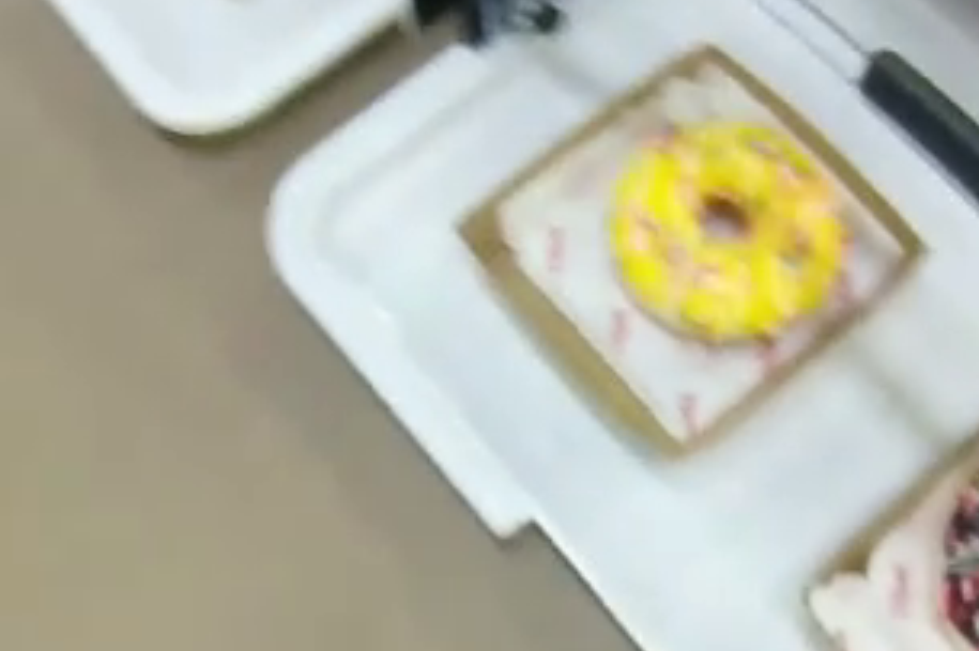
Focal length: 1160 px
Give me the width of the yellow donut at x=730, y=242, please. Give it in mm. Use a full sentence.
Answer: To fit around the yellow donut at x=730, y=242, the fingers should spread 91 millimetres.
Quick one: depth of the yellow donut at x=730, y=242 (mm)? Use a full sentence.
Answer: From the lens, the yellow donut at x=730, y=242 is about 445 millimetres away.
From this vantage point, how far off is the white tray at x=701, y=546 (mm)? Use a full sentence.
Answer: Along the camera's viewing axis, the white tray at x=701, y=546 is 438 millimetres out.
